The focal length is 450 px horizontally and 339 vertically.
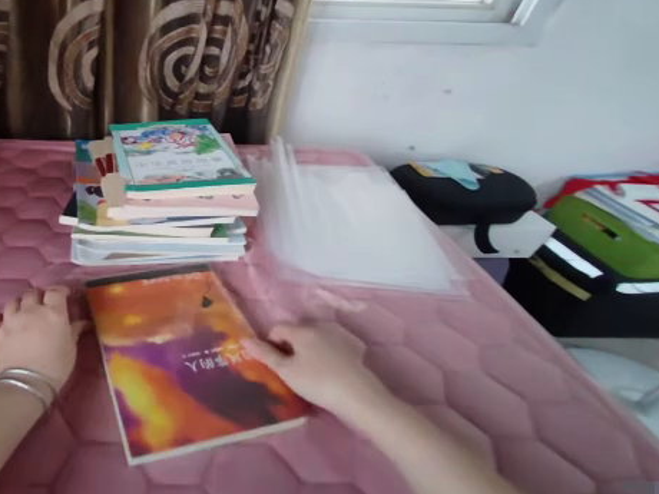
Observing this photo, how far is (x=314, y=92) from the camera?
1008mm

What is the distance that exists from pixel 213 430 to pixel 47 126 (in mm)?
690

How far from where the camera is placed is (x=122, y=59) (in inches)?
26.44

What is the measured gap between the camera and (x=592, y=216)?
1.58 meters

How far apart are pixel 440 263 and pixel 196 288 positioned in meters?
0.31

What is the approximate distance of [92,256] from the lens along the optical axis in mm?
532

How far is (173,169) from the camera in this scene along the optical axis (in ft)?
1.67

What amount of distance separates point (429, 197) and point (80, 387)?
958 millimetres

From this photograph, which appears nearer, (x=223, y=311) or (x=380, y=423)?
(x=380, y=423)

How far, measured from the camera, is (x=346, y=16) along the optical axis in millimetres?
884

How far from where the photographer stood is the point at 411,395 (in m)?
0.54

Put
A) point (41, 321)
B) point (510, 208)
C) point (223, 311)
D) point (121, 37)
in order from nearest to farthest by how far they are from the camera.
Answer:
point (41, 321), point (223, 311), point (121, 37), point (510, 208)

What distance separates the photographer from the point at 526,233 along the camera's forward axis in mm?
1345

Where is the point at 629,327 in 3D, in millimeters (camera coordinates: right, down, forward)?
(739, 237, 1781)

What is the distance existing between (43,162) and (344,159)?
55.5 cm

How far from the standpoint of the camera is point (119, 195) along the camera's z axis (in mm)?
464

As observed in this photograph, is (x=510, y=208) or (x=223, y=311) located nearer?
(x=223, y=311)

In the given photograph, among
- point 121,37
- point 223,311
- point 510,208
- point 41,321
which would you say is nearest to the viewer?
point 41,321

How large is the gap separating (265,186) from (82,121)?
0.39 m

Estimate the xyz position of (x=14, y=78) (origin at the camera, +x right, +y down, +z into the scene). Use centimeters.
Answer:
(-53.1, -37.5, 62.6)

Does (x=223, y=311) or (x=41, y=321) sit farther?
(x=223, y=311)

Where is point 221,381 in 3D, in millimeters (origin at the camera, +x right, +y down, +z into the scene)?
(-97, 155, 453)

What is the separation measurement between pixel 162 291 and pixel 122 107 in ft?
1.68
